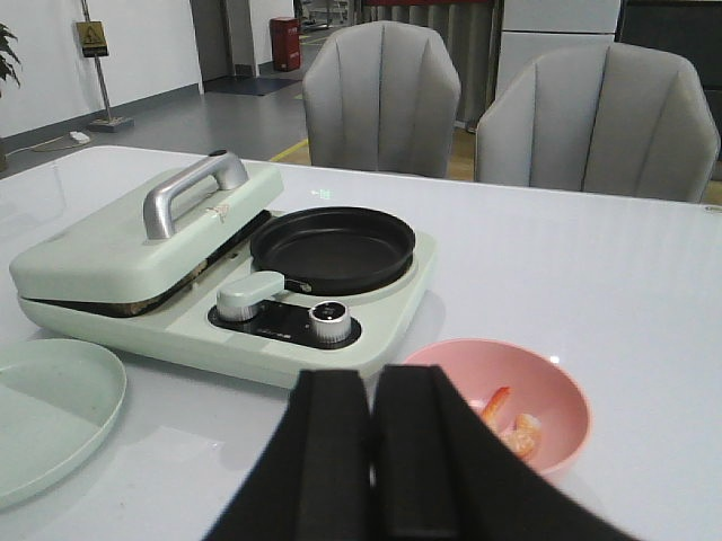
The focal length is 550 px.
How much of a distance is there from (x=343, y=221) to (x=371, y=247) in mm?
54

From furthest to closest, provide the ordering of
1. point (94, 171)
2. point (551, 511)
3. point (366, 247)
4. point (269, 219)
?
point (94, 171)
point (269, 219)
point (366, 247)
point (551, 511)

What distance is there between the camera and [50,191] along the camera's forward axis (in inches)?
35.97

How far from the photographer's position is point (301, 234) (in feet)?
1.986

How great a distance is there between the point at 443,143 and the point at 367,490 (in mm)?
1704

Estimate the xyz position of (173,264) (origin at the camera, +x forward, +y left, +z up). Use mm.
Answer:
(461, 153, -6)

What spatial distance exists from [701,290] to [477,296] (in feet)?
0.798

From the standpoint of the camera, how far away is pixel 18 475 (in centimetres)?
39.3

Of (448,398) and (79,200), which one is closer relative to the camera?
(448,398)

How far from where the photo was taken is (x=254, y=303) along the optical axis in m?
0.428

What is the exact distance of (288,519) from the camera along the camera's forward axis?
7.0 cm

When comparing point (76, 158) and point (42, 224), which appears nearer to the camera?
point (42, 224)

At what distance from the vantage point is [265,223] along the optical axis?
638 mm

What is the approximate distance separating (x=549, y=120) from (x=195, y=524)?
1.159 meters

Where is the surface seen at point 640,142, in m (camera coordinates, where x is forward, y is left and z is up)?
(1.193, -0.600, 0.245)

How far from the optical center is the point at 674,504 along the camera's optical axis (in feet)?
1.212

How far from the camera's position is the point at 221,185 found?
562 mm

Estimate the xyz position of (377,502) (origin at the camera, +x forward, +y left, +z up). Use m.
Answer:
(0.083, -0.003, -0.036)

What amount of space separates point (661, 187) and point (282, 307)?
3.234 feet

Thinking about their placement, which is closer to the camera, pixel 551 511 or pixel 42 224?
pixel 551 511

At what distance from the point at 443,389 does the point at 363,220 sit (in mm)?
514

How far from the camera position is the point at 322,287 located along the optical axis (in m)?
0.488

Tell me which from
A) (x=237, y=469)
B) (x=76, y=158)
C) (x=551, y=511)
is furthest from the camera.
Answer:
(x=76, y=158)
